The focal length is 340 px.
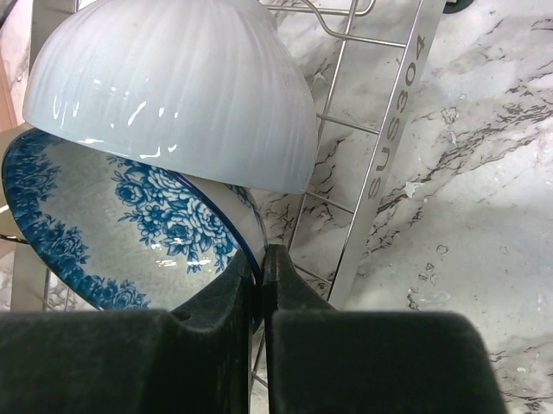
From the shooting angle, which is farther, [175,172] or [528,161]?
[528,161]

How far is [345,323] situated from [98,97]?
0.10 meters

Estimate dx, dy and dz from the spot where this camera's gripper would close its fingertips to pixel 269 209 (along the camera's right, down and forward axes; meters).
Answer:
(0.000, -0.018, 0.093)

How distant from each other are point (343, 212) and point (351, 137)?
4.6 centimetres

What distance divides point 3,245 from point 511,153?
0.56m

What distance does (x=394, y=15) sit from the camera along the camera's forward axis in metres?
0.19

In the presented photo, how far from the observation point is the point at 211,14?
0.11 meters

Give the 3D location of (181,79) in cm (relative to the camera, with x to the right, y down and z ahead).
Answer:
(-2.8, -3.7, 9.8)

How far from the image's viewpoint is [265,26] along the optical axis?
12.4 centimetres

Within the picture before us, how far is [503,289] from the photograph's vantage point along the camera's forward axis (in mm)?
171

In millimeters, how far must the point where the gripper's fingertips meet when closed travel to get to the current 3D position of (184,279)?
52

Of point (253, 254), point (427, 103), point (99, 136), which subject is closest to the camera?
point (99, 136)

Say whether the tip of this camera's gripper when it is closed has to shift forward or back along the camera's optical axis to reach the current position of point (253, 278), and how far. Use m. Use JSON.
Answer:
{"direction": "back", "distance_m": 0.040}

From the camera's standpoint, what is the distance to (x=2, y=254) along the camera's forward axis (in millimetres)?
485

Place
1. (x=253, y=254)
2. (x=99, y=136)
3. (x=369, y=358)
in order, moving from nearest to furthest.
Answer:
(x=369, y=358) → (x=99, y=136) → (x=253, y=254)

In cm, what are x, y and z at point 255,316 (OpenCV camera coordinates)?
(-0.7, 3.1, 9.7)

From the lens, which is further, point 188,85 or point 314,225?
point 314,225

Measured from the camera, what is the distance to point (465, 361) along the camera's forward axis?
3.2cm

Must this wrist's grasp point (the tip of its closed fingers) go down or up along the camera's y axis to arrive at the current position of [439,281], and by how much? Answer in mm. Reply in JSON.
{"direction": "down", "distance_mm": 22}

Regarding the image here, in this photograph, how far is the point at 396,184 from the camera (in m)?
0.20

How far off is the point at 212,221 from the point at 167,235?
2.9cm

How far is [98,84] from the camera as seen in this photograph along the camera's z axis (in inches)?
3.83

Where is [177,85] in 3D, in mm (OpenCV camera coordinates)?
(-29, -36, 98)

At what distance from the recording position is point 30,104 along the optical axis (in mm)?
106

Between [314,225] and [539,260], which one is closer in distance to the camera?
[539,260]

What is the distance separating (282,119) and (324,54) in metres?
0.12

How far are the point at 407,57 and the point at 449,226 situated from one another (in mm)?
100
